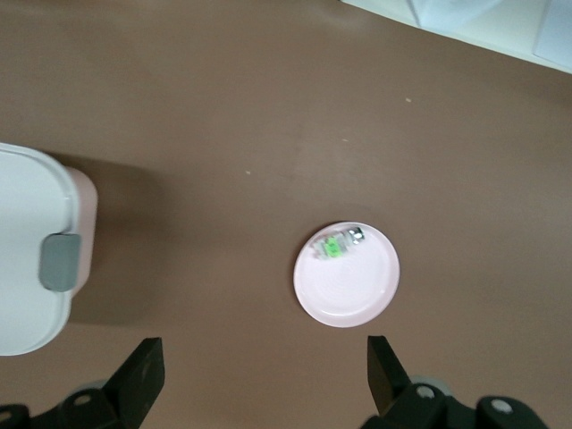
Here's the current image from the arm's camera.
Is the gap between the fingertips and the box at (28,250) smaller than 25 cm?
No.

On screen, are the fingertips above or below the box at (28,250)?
Below.

